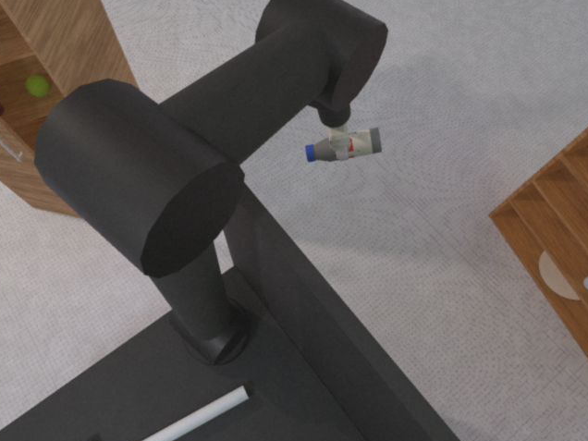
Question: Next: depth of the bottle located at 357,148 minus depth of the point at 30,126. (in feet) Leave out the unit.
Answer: -3.4

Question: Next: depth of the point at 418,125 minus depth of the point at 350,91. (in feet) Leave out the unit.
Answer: 5.7

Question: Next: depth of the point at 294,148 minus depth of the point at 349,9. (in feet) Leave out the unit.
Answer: 5.5

